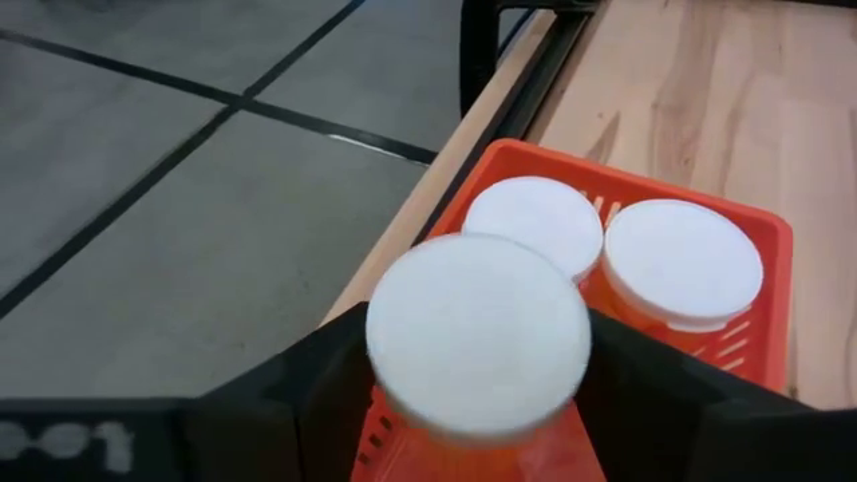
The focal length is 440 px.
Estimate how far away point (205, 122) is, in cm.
166.2
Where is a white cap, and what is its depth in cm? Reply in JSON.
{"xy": [530, 209], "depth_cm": 14.3}
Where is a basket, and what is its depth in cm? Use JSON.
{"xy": [745, 348], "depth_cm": 12.9}
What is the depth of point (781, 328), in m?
0.127
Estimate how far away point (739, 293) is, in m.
0.121
